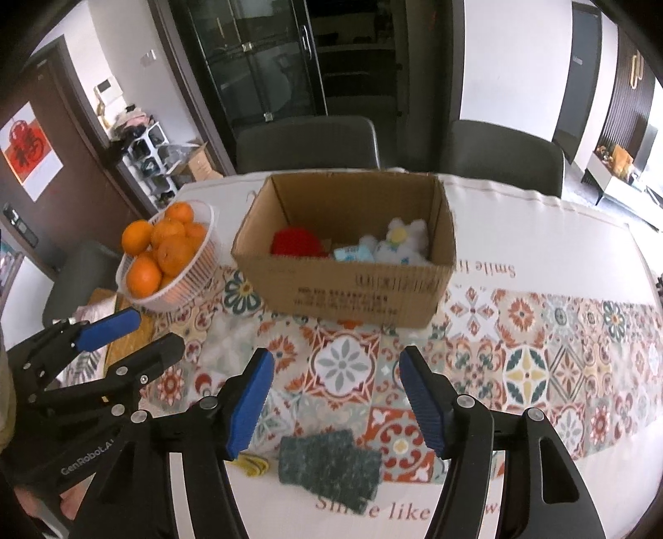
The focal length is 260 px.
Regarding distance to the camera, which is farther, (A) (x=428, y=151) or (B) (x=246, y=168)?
(A) (x=428, y=151)

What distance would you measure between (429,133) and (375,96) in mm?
1740

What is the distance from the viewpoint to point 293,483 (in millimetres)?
238

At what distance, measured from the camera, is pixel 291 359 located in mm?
348

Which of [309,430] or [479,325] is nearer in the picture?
[309,430]

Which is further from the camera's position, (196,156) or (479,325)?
(196,156)

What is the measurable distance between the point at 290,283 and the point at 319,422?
18.3cm

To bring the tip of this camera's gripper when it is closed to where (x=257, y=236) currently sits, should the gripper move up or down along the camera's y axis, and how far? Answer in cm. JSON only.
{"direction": "up", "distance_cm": 10.0}

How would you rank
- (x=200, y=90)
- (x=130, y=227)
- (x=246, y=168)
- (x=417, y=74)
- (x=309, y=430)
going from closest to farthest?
(x=309, y=430) → (x=130, y=227) → (x=246, y=168) → (x=417, y=74) → (x=200, y=90)

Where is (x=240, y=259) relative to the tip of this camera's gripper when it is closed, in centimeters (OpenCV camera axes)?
(-10.3, -6.5, 13.3)

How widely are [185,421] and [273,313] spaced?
32.5 cm

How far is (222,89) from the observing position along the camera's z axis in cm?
113.1

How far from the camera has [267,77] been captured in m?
1.065

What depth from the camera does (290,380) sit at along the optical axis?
0.332m

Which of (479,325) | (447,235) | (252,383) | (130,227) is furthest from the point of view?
(130,227)

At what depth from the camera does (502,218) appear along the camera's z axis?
0.431 metres

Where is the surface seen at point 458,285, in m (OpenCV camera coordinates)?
(0.194, -0.001, 0.372)

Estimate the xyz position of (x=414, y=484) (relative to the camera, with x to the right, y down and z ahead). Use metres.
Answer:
(0.099, 0.249, 0.236)

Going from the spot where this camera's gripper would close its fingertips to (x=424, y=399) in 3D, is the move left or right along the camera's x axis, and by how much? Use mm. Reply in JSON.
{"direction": "right", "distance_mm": 33}

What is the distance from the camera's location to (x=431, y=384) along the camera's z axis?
0.291 feet

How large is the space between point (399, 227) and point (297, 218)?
162 millimetres

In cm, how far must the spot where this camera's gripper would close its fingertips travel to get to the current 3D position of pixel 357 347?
22.4

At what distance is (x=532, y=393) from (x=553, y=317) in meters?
0.140

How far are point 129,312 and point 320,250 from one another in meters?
0.270

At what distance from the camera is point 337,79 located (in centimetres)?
229.1

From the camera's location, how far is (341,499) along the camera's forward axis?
0.698ft

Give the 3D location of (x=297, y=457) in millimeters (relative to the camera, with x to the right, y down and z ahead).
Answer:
(-45, 207, 254)
